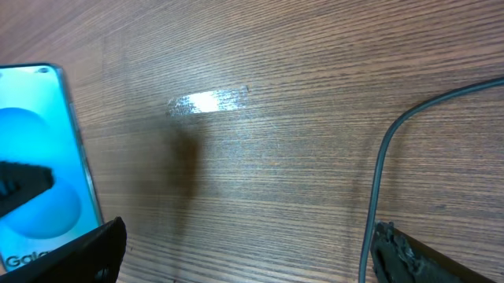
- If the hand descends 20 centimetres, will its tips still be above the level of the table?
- No
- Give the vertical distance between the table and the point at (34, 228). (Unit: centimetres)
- Its height is 9.4 centimetres.
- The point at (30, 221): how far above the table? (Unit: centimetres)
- Its height is 9.6 centimetres.
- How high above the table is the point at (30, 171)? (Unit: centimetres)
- Its height is 10.2 centimetres.
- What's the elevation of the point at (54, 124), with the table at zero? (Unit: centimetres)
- It's 9.6 centimetres up.
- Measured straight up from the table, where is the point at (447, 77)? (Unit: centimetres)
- It's 0.0 centimetres up.
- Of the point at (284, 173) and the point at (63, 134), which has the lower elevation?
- It's the point at (284, 173).
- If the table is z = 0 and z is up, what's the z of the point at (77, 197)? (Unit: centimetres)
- Its height is 8.1 centimetres.
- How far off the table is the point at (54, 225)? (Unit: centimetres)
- Its height is 8.7 centimetres.
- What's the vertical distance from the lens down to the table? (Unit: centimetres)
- It's 18.0 centimetres up.
